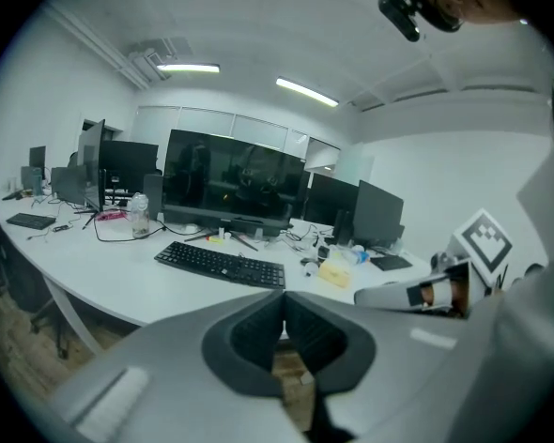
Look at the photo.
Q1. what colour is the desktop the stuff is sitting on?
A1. It's white.

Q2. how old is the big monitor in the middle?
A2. Can't tell its age from a photo.

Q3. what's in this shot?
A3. A wrist-camera view of an office with white desks holding monitors, keyboards and clutter, with dark gripper jaws in the foreground.

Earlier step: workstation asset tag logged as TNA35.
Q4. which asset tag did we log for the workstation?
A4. TNA35

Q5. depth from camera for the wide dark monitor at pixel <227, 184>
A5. 0.591 m.

